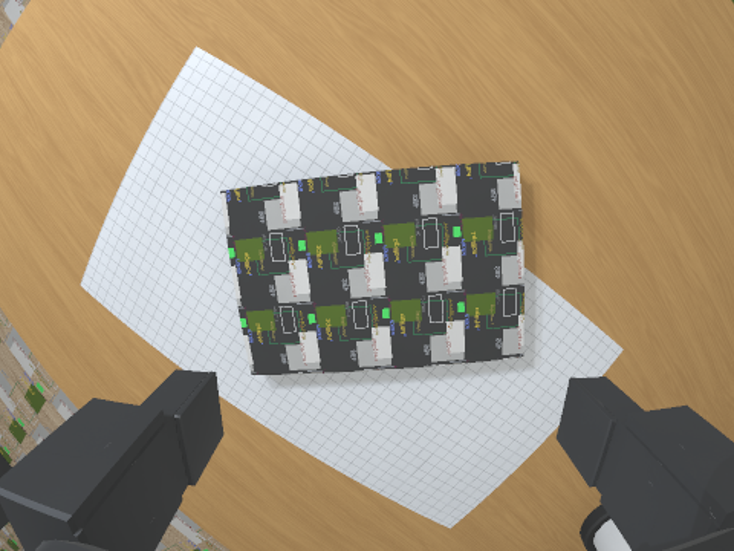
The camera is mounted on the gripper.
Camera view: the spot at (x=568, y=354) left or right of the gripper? right
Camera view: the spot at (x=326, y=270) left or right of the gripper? left
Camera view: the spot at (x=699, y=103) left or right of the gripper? right
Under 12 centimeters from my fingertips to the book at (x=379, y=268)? no
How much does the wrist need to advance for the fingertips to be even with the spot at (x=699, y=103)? around 21.5 centimeters
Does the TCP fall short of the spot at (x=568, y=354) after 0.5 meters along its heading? no
